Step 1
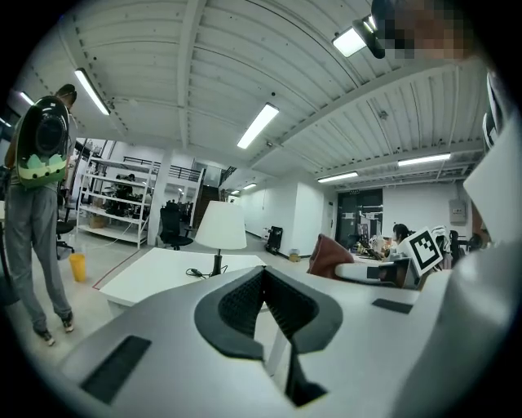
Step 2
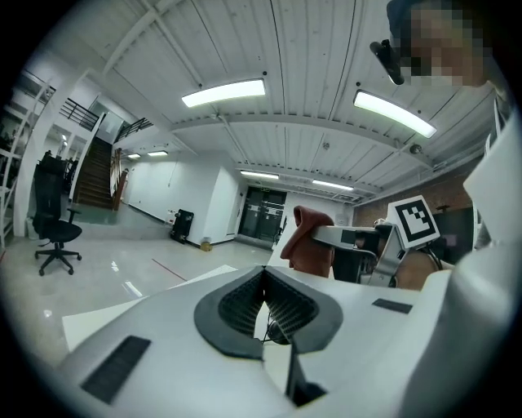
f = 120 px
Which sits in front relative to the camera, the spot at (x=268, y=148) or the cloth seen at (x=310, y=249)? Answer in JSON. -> {"estimate": "cloth seen at (x=310, y=249)"}
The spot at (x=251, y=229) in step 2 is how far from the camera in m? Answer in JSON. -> {"estimate_m": 5.01}
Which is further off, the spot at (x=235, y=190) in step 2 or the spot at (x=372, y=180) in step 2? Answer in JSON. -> {"estimate": "spot at (x=235, y=190) in step 2"}
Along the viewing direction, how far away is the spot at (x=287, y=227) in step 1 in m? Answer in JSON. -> {"estimate_m": 3.68}
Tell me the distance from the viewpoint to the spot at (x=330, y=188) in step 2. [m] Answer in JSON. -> {"estimate_m": 4.04}
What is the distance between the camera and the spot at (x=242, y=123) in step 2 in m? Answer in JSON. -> {"estimate_m": 1.95}
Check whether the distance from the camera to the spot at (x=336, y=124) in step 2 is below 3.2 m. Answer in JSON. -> {"estimate": true}
